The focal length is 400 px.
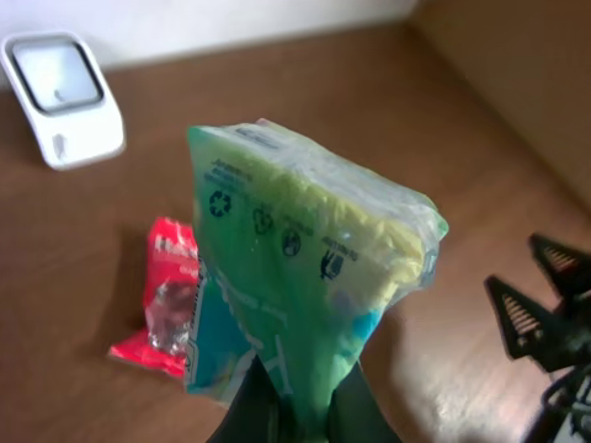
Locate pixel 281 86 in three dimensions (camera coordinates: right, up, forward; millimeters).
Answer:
(-23, 224, 666)

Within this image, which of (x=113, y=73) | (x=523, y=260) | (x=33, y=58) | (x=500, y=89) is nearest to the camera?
(x=33, y=58)

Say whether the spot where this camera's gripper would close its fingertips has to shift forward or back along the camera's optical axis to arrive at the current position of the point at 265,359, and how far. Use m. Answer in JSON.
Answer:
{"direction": "back", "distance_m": 0.018}

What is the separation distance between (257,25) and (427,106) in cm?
36.2

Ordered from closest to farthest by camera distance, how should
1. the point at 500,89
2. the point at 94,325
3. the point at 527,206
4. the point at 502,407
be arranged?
the point at 94,325 < the point at 502,407 < the point at 527,206 < the point at 500,89

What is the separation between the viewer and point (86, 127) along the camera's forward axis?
1.460 feet

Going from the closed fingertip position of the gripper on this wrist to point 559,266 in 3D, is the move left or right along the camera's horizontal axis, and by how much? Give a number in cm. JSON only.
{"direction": "right", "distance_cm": 28.3}

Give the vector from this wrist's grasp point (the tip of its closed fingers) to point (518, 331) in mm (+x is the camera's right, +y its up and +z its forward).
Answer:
(209, -71, 273)

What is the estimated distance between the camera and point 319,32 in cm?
78.1

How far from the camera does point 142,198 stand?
484mm

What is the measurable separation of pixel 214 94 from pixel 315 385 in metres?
0.59

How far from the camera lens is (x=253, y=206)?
0.264ft

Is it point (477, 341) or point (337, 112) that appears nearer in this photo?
point (477, 341)

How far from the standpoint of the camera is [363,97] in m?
0.73

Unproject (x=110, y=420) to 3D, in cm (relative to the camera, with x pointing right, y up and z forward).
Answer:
(-16.8, -18.1, 36.6)

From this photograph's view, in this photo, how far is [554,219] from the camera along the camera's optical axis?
2.476 ft

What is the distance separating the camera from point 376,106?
0.73m

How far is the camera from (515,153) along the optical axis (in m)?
0.82

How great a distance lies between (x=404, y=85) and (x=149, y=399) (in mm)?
705

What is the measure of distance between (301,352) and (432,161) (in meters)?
0.69

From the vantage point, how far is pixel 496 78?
87.6 cm

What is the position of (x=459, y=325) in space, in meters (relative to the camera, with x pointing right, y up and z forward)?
(0.232, -0.146, 0.553)

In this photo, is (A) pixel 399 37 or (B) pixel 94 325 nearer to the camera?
(B) pixel 94 325

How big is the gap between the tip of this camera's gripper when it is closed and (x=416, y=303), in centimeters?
48.6

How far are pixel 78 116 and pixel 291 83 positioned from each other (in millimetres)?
354

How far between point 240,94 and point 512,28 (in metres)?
0.61
